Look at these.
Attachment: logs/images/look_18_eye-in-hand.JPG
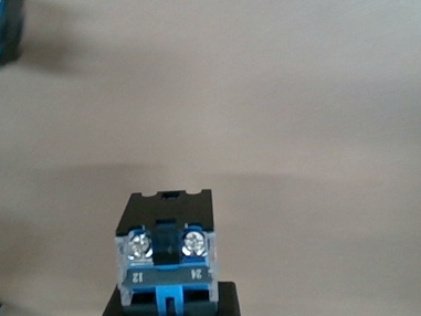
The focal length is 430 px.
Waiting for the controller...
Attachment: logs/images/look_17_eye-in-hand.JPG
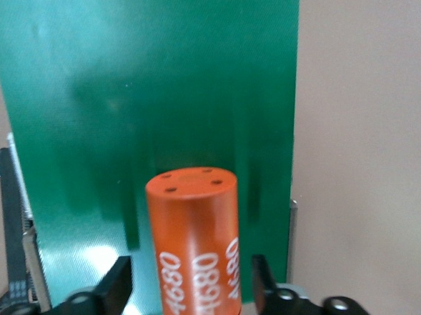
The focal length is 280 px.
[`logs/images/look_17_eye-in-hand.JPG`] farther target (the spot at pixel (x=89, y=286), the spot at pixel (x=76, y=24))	The spot at pixel (x=89, y=286).
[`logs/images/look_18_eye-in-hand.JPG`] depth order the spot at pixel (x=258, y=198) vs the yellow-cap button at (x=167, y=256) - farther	The spot at pixel (x=258, y=198).
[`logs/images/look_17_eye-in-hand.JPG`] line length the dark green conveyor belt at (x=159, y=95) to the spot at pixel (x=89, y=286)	11.7 cm.
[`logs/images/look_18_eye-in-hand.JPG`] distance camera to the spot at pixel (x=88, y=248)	21.4 cm.
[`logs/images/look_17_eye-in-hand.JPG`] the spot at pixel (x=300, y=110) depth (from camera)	23.5 cm.
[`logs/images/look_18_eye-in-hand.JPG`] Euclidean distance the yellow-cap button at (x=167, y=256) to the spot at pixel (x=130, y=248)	1.1 cm.
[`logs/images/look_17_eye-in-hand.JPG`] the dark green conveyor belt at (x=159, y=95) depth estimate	14.3 cm.
